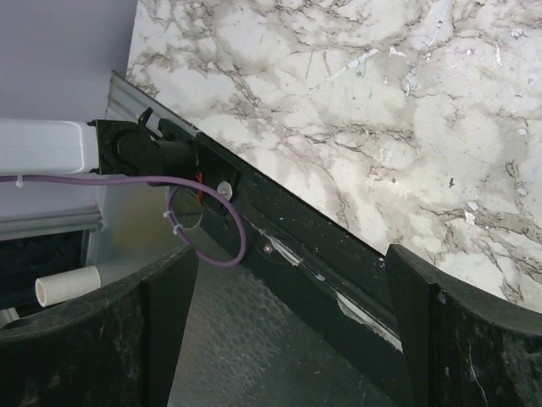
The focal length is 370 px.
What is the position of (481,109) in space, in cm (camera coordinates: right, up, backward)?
(16.9, 7.5, -27.9)

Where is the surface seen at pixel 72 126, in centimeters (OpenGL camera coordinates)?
(-20.9, 8.1, -40.9)

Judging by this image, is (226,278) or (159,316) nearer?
(159,316)

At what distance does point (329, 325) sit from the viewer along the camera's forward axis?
0.40 metres

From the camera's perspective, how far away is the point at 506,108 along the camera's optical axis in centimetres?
26.7

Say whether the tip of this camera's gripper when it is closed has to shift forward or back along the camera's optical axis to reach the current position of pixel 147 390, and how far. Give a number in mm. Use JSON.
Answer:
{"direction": "back", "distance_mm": 44}

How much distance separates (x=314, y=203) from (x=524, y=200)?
204 millimetres

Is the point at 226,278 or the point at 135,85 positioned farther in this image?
the point at 135,85

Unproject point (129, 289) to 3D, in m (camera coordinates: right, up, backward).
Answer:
(-0.036, -0.022, -0.099)

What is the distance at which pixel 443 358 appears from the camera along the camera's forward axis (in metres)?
0.09

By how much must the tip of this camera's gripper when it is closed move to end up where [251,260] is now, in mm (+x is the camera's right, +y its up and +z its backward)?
(-31, -55, -334)

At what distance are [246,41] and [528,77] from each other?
320 mm

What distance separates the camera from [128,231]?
72.2 cm

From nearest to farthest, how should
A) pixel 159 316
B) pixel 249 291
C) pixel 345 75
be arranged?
pixel 159 316
pixel 345 75
pixel 249 291

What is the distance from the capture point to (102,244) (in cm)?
81.2

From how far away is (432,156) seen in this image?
31.0cm

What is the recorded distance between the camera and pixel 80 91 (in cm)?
69.0

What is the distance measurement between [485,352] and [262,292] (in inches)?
16.54

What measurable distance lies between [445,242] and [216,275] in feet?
1.10

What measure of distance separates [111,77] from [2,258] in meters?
0.40

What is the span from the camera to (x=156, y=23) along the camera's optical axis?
1.947 feet

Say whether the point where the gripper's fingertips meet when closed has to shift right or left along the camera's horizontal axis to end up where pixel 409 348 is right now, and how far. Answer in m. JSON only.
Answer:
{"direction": "right", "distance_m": 0.038}

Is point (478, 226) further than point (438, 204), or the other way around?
point (438, 204)

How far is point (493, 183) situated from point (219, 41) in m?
0.38

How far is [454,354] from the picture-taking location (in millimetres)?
81

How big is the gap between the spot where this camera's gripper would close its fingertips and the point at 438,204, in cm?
21.4

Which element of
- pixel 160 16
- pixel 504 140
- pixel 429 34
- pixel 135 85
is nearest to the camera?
pixel 504 140
